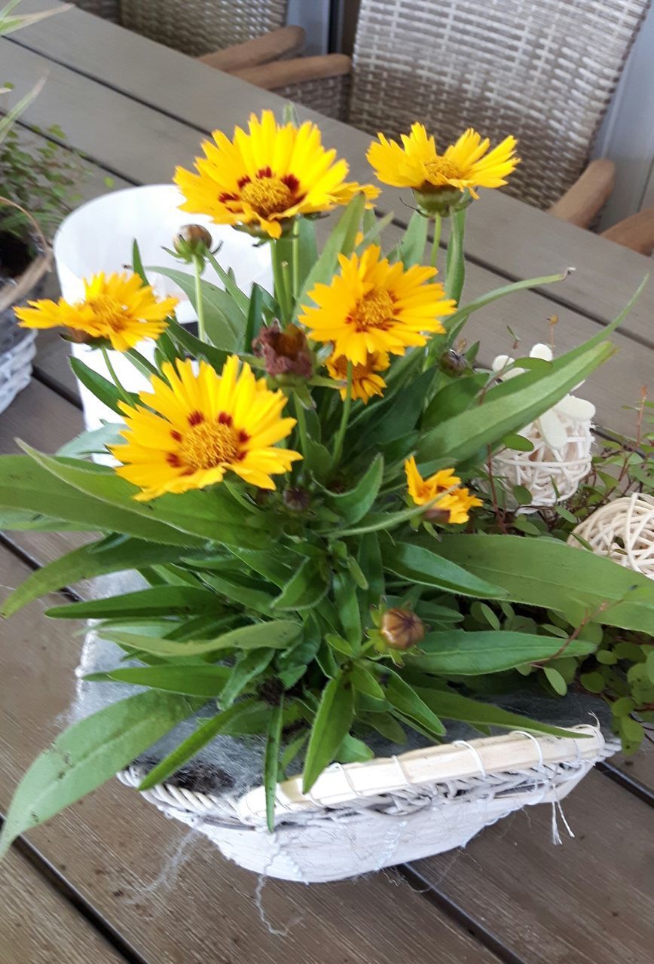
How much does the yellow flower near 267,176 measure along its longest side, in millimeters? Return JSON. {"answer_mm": 78}
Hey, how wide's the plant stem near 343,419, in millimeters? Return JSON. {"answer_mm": 3}
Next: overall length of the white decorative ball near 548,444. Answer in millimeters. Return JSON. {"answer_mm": 78}
